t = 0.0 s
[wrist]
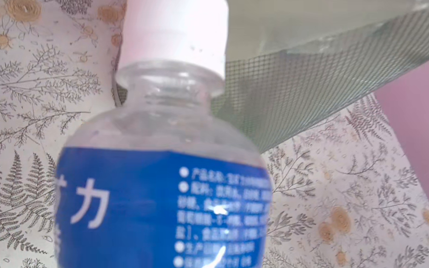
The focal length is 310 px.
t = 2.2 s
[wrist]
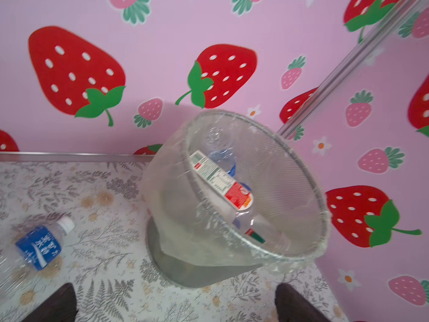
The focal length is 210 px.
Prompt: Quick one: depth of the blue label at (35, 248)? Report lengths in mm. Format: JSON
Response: {"result_mm": 285}

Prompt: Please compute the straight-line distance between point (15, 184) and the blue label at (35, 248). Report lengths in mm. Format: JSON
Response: {"result_mm": 183}

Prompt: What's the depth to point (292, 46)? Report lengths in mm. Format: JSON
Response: {"result_mm": 587}

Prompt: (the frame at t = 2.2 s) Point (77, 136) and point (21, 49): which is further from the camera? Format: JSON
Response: {"result": "point (77, 136)"}

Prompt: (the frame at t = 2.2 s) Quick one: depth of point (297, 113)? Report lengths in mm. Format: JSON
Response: {"result_mm": 822}

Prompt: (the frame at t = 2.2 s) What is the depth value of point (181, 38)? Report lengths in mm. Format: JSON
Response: {"result_mm": 437}

